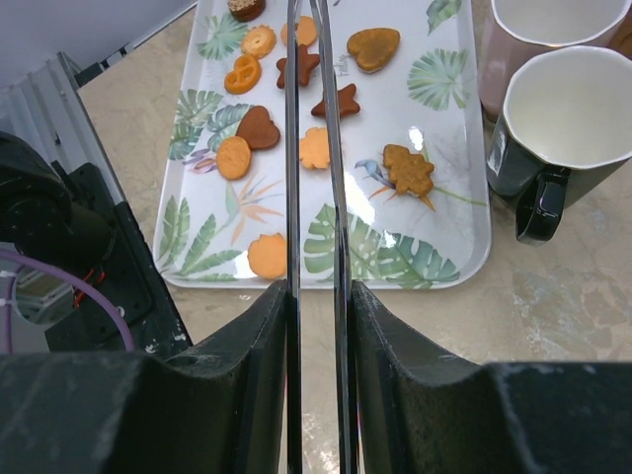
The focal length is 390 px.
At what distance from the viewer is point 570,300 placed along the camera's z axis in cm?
29.6

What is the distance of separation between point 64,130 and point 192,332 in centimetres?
31.5

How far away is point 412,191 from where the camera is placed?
1.097ft

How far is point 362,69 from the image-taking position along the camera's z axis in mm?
385

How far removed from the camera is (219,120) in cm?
41.5

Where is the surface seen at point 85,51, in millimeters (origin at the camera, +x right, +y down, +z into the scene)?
(-323, -259, 520)

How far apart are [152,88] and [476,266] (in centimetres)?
41.4

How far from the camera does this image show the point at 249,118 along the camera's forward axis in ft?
1.293

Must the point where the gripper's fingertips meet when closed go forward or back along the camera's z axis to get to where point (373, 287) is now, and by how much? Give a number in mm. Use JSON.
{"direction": "forward", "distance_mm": 170}

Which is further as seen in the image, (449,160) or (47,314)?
(47,314)

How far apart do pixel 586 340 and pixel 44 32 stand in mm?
667

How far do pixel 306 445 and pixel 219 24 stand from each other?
0.465 m

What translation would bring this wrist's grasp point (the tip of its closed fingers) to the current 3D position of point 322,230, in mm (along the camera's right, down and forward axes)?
(0, -29, 203)

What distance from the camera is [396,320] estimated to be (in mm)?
103

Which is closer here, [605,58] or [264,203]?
[605,58]

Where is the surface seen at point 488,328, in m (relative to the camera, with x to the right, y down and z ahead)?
(0.129, 0.067, 0.303)

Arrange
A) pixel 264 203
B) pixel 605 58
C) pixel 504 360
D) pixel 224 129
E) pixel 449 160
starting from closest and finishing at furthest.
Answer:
pixel 605 58 → pixel 504 360 → pixel 449 160 → pixel 264 203 → pixel 224 129

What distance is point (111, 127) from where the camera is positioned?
0.456 m

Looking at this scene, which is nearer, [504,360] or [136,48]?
[504,360]

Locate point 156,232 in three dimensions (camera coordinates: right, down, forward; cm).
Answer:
(-16.2, -1.0, 37.6)

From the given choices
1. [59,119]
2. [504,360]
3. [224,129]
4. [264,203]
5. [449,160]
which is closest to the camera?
[504,360]

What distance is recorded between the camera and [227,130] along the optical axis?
408 millimetres

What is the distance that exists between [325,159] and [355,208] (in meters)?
0.054

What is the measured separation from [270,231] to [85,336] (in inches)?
8.05

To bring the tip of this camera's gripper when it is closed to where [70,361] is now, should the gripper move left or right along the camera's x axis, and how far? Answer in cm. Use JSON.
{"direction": "left", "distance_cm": 2.1}

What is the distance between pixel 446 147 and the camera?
0.349 metres

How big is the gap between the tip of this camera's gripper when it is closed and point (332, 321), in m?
0.188
